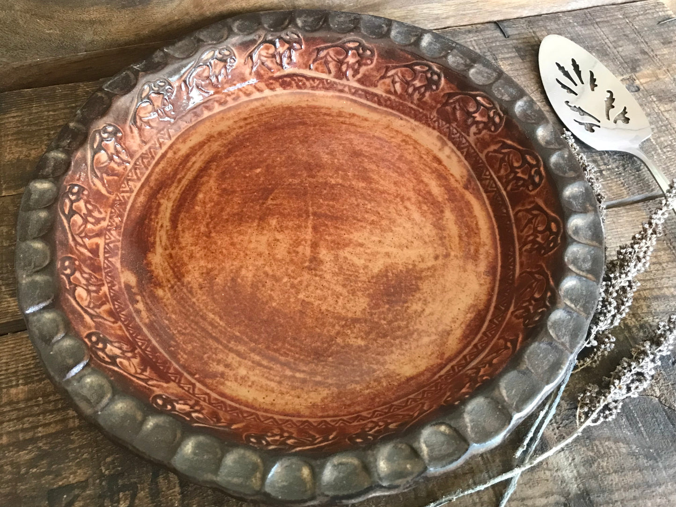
**Question:** Looking at this photo, is the spot at x=217, y=398 or the spot at x=196, y=66 farther from where the picture was taken?
**Answer:** The spot at x=196, y=66

**Question:** Camera distance of the silver pie server blade? [centimeters] No need to be exact.
**Answer:** 51 centimetres

**Question:** Need depth of the spot at x=115, y=417 from the camera. [centimeters] No need to be exact.
**Answer:** 35 centimetres

**Question:** the depth at the spot at x=124, y=165? [centimeters] No need to be exact.
**Answer:** 45 centimetres

**Question:** What is the distance between the spot at x=196, y=66 and the silver pie server blade at x=593, y=101, measured point to point? [centimeters] No need to be exact.
**Answer:** 27 centimetres

